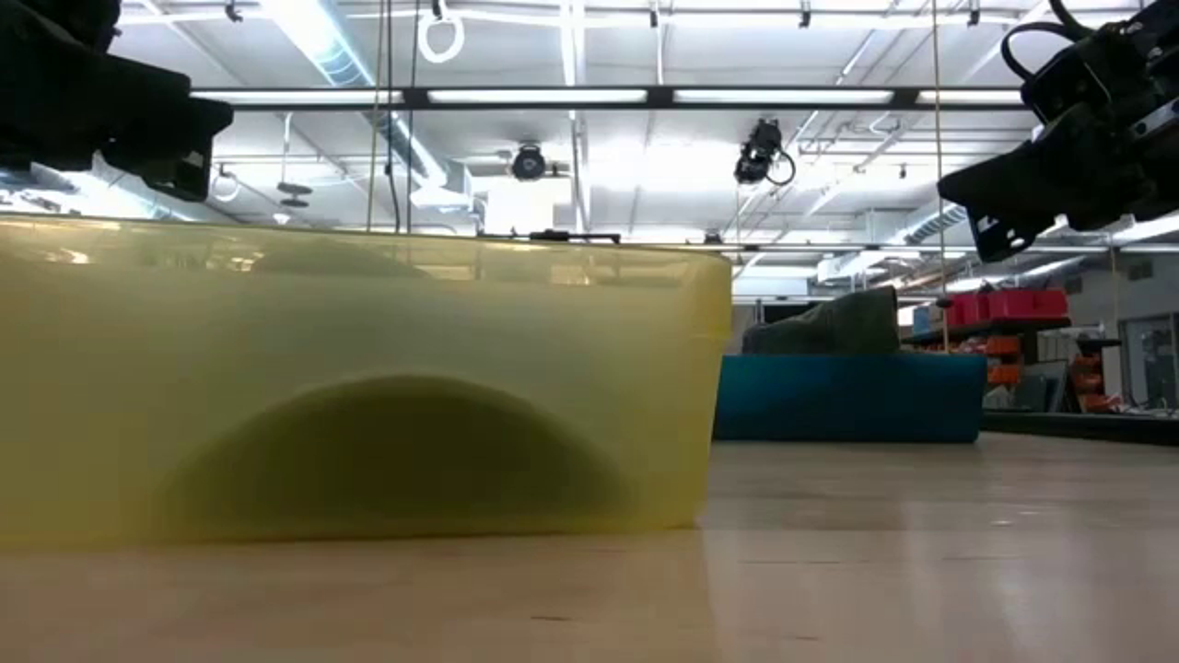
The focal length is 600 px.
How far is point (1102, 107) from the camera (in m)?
0.364
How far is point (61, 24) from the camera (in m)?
0.335
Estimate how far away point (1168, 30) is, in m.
0.342
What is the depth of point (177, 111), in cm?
34.2
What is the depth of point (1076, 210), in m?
0.349
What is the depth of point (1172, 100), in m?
0.313
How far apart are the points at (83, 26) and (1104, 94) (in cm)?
60.1
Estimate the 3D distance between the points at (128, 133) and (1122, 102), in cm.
58.1
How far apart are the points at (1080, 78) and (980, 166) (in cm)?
8.8
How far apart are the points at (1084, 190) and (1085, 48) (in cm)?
9.3
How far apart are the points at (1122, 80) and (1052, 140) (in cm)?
5.9
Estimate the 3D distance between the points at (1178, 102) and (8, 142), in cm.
59.5
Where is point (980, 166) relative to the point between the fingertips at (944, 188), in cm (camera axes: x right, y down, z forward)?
1.7, -1.1, -0.8
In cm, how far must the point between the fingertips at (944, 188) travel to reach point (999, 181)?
2.8
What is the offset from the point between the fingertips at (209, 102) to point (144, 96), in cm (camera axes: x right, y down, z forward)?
-1.9, 0.5, -2.1
